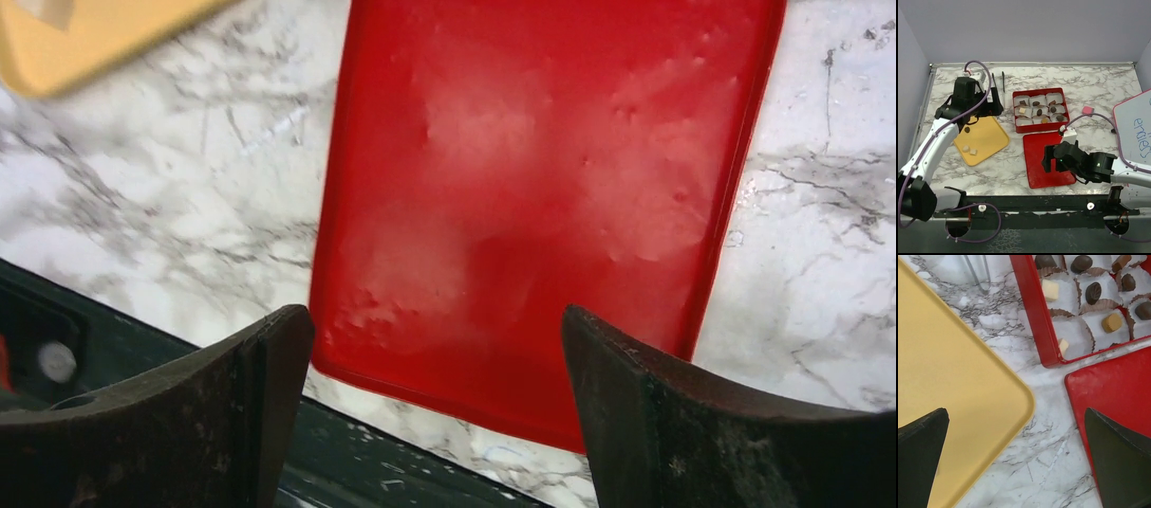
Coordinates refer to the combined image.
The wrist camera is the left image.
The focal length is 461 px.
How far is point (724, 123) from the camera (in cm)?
20.9
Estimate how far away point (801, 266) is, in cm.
20.7
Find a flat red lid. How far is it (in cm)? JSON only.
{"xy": [530, 159], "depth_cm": 23.3}
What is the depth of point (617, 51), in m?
0.218
